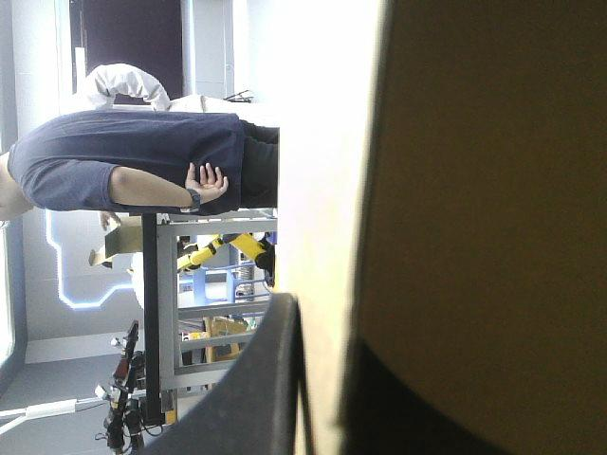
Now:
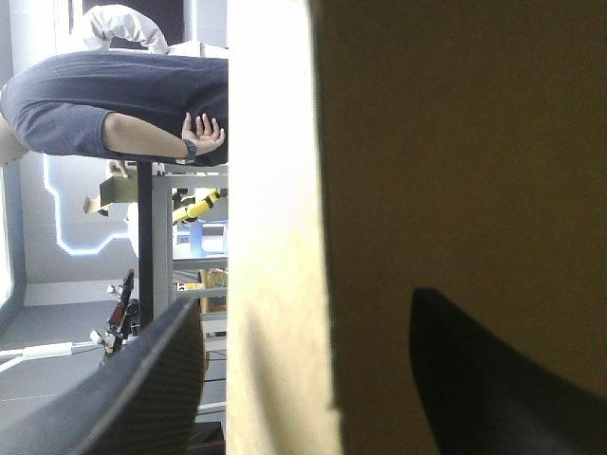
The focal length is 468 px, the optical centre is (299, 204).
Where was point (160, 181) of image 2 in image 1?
[165, 230]
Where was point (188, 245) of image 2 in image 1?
[191, 294]
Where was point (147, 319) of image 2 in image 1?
[153, 372]
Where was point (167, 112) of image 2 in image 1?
[171, 163]
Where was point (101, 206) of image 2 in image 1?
[106, 257]
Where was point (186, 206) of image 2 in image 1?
[189, 253]
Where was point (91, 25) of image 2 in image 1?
[95, 83]
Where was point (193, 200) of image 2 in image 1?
[195, 247]
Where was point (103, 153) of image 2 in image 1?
[109, 206]
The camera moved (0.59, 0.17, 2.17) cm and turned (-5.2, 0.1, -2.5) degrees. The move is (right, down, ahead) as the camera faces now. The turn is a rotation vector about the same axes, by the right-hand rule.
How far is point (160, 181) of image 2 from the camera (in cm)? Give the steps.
Match in image 1: (165, 230)
Lens distortion: small
Without the rotation = (165, 230) rotated by (5.2, -0.1, 2.5) degrees = (164, 182)
Parallax in x = 164 - 160 = 4 px, too small to triangulate
Depth by eye ≈ 173.3 cm
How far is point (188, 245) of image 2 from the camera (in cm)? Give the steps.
Match in image 1: (191, 294)
Lens distortion: small
Without the rotation = (191, 294) rotated by (5.2, -0.1, 2.5) degrees = (189, 246)
Parallax in x = 189 - 188 = 1 px, too small to triangulate
Depth by eye ≈ 440.9 cm
